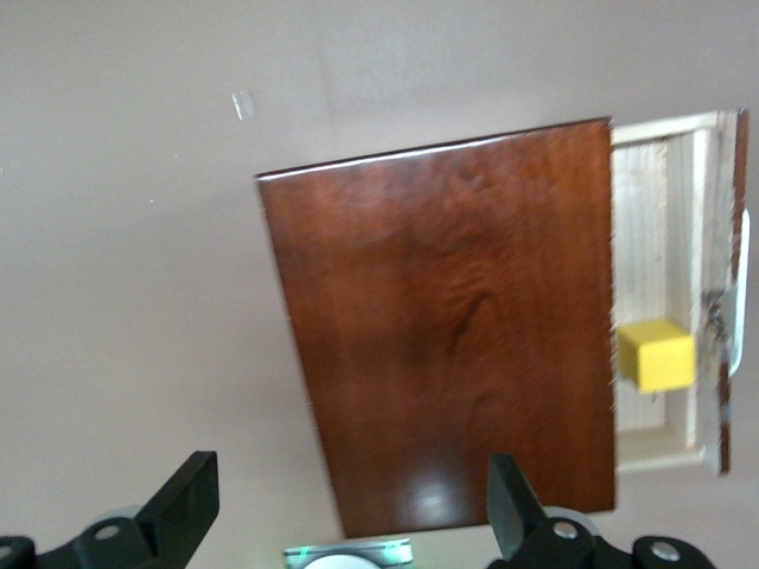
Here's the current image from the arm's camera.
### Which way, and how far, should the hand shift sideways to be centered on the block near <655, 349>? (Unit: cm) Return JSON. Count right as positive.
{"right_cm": 25.5}

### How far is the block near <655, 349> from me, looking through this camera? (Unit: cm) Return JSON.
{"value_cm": 41.2}

